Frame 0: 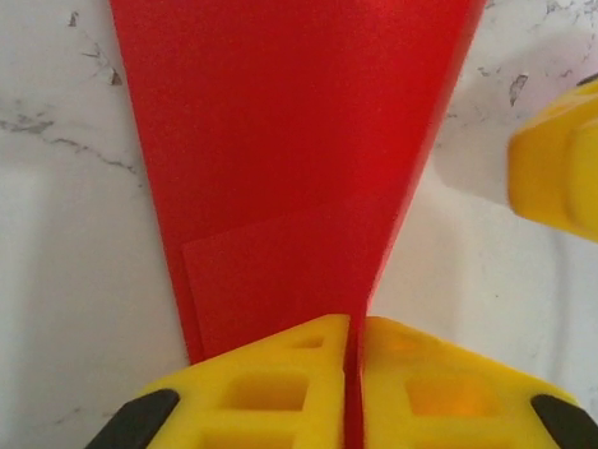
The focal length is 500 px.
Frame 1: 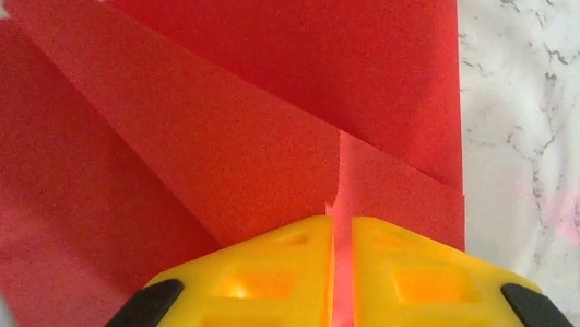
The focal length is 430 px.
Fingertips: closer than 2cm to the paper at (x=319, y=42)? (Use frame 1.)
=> no
